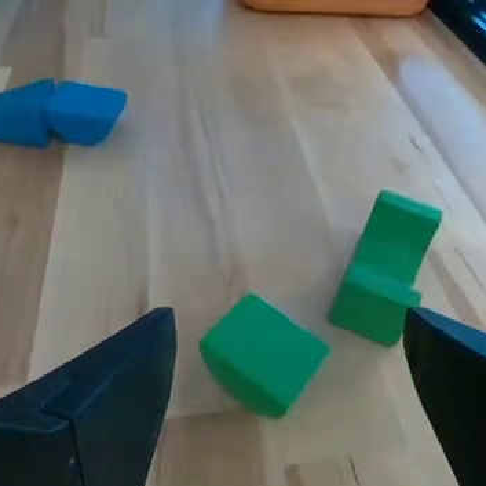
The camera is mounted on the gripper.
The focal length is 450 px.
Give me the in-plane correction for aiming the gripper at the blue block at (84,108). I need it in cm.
It needs 10.2 cm to the left and 4.3 cm up.
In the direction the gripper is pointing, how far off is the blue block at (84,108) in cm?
Around 15.5 cm forward.
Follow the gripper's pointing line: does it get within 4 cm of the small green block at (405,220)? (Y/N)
N
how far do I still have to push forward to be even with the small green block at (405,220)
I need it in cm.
Approx. 9.4 cm.
